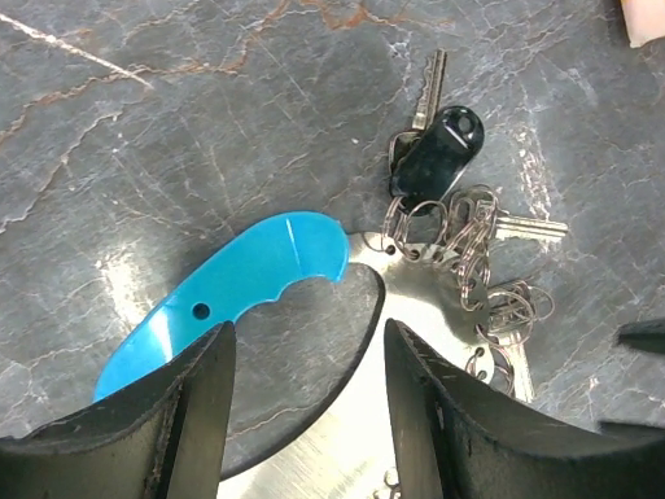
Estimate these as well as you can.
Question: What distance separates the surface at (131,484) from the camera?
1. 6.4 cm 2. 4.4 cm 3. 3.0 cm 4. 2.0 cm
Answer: 1.

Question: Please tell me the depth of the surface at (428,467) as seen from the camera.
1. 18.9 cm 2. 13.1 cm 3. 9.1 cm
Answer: 3.

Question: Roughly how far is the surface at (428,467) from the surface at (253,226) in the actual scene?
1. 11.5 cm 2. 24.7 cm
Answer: 1.

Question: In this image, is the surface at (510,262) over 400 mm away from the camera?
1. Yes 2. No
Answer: 2.

